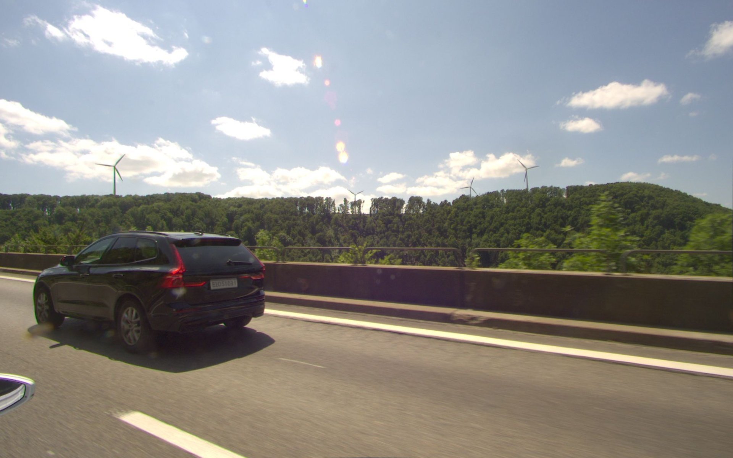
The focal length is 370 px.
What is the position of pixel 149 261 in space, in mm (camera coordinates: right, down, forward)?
(-3010, 333, 5174)

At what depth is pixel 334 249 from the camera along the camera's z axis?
29.4 feet

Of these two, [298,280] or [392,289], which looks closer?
[392,289]

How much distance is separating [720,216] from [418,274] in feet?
38.8

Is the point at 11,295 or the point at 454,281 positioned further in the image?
the point at 11,295

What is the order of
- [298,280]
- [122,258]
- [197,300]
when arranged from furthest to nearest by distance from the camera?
[298,280]
[122,258]
[197,300]

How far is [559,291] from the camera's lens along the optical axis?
20.8 feet

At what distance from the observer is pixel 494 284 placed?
689cm

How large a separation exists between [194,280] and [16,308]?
23.1 feet

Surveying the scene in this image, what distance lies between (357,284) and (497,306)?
3053mm

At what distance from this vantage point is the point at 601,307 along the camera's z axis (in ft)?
19.7

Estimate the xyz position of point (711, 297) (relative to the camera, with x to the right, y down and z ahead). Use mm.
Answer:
(4908, 846, 5345)

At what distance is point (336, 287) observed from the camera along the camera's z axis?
875 cm

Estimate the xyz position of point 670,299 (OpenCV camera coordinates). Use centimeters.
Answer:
(453, 90, 558)

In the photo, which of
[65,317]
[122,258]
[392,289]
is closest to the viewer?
[122,258]

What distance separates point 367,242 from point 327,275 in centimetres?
1512

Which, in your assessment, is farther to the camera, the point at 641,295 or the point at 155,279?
the point at 641,295

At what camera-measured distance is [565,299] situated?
6.30 meters

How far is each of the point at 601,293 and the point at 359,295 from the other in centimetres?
464

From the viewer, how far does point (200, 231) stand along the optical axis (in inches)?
233

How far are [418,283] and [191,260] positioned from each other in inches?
174

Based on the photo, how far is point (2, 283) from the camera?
13.2m

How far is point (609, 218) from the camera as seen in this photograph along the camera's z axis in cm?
1073
